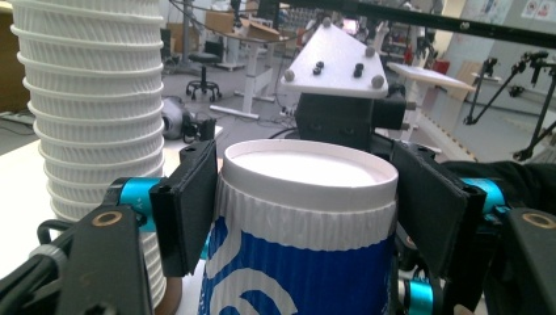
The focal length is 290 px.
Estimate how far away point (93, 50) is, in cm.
15.3
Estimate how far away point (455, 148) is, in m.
2.831
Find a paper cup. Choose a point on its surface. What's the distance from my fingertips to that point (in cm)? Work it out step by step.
Where the fingertips would meet: pixel (302, 176), depth ≈ 11.4 cm
Paper cup: pixel (302, 244), depth ≈ 7.3 cm
Ahead = object depth - fingertip depth = 7.3 - 11.4 = -4.1 cm
Right of the fingertips ≈ -0.3 cm
Down from the fingertips ≈ 1.5 cm
Distance = sqrt(ahead^2 + right^2 + down^2) = sqrt((-4.1)^2 + (-0.3)^2 + 1.5^2) = 4.4 cm
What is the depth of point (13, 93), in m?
2.006
